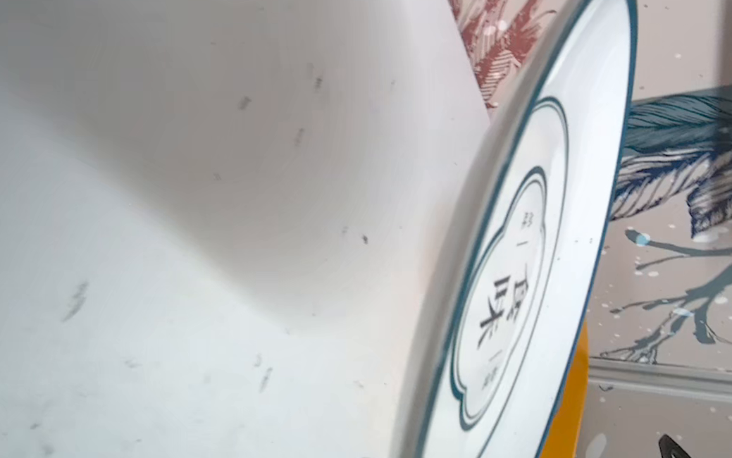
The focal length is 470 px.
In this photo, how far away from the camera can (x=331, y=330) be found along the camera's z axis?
0.921 ft

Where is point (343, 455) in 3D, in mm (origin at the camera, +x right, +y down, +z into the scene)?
(-12, 126, 289)

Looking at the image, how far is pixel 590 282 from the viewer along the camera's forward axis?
0.640 ft

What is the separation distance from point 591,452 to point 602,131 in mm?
949

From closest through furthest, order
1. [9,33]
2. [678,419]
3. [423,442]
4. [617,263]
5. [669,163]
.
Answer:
1. [423,442]
2. [9,33]
3. [669,163]
4. [617,263]
5. [678,419]

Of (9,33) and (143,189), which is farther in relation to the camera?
(143,189)

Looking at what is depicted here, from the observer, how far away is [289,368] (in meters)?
0.252

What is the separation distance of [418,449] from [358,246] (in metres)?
0.230

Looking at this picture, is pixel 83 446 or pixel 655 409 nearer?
pixel 83 446

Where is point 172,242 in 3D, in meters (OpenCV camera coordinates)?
(-0.077, 0.005, 0.195)

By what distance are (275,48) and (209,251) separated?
0.104m

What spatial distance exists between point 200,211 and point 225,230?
1.5 centimetres

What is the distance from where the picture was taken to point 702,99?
1.543 feet

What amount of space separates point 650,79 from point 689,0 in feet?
0.277

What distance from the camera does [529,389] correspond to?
18.0 centimetres

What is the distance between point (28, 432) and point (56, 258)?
50mm

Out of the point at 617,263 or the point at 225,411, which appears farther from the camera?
the point at 617,263

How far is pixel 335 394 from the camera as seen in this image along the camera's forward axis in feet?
0.929

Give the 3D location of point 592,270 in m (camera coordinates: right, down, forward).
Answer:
(0.095, 0.016, 0.194)

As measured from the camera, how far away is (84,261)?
16.6 cm

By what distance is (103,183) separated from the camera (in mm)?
171

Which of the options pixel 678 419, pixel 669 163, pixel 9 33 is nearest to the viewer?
pixel 9 33

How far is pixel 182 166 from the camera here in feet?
0.651
